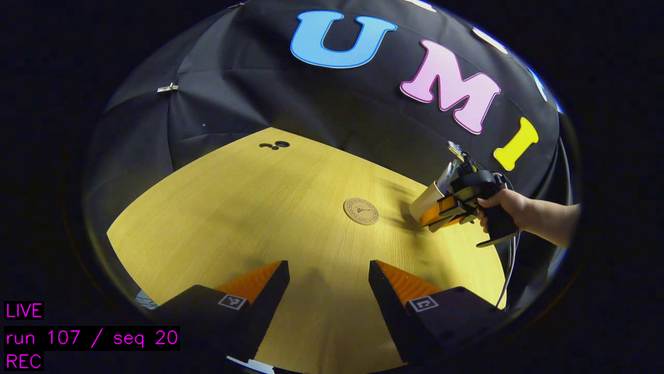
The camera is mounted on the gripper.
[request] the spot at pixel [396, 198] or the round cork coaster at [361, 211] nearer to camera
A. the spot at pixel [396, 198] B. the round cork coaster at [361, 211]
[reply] B
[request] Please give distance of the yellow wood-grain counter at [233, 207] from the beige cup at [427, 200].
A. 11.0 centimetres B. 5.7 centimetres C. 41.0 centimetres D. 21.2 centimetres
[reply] C
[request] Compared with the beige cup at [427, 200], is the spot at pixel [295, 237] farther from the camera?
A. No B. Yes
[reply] A
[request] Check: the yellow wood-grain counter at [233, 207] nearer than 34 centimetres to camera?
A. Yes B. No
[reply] A
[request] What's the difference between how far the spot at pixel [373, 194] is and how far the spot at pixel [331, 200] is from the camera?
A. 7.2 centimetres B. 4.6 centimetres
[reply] A
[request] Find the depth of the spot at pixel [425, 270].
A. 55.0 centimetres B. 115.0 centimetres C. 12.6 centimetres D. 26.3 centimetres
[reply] D
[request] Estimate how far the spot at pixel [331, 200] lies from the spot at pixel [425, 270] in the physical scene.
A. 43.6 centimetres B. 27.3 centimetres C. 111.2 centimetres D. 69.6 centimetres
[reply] B
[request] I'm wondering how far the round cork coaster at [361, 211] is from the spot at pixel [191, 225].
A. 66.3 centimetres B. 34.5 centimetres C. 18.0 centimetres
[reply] B
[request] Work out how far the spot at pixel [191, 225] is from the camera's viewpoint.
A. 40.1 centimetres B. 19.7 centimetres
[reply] B
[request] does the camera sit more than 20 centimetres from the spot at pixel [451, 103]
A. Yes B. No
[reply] A
